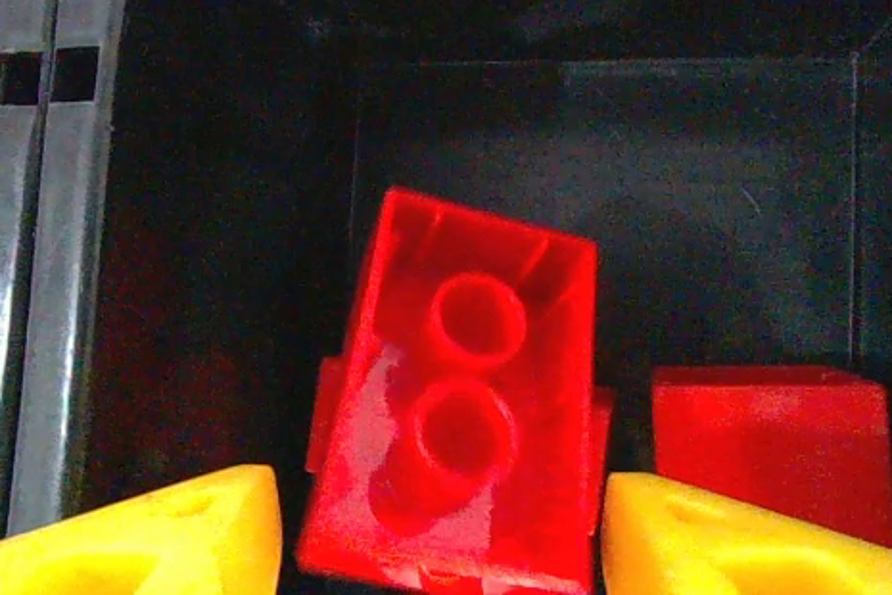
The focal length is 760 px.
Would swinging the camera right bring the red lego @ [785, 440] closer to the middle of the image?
yes
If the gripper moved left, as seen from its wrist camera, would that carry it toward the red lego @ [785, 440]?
no
